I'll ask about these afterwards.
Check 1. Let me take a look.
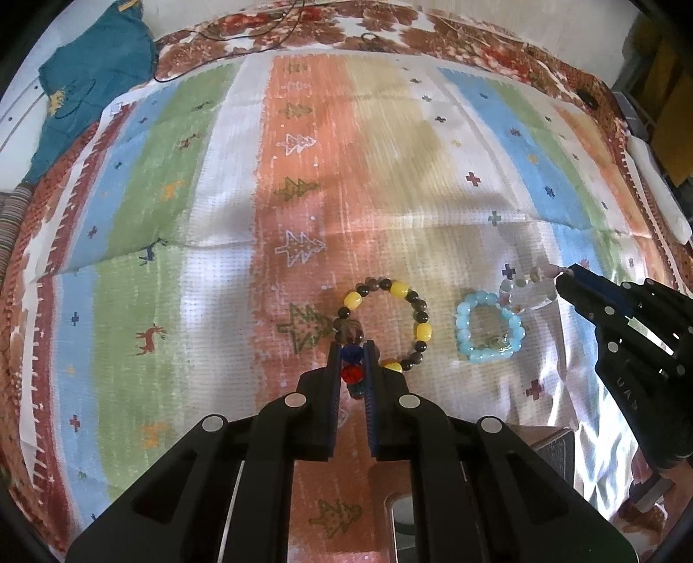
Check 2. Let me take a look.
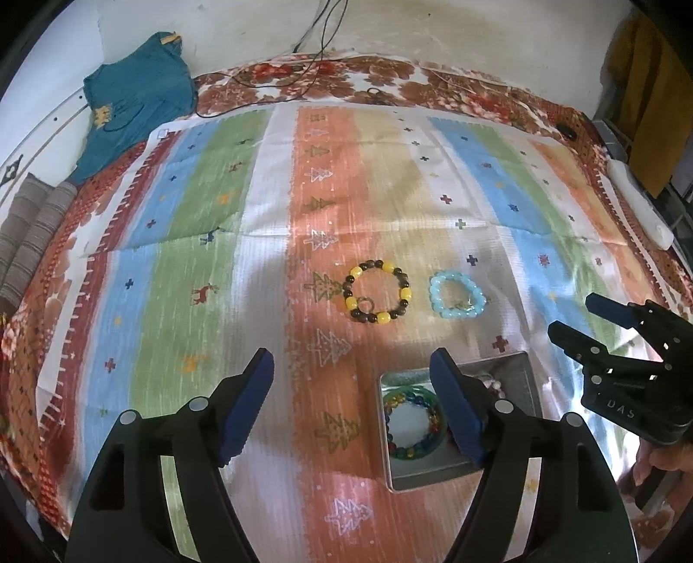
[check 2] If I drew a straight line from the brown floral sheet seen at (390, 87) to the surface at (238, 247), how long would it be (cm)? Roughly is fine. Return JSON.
{"estimate_cm": 66}

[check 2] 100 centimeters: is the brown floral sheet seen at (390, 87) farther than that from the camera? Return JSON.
{"estimate": false}

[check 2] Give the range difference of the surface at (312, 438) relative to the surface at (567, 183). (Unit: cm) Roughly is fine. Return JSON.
{"estimate_cm": -29}

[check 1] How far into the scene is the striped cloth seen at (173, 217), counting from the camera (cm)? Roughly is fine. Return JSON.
{"estimate_cm": 22}

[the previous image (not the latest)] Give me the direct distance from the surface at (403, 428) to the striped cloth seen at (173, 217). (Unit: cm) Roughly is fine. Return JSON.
{"estimate_cm": 26}

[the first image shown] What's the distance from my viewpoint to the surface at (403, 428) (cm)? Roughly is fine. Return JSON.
{"estimate_cm": 7}

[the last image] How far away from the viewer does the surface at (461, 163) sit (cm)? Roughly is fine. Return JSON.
{"estimate_cm": 44}

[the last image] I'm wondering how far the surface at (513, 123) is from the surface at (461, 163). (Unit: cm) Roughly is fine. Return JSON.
{"estimate_cm": 45}

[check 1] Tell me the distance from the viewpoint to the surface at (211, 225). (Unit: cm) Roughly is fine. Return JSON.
{"estimate_cm": 22}

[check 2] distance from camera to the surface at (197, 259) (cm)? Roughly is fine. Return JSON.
{"estimate_cm": 29}

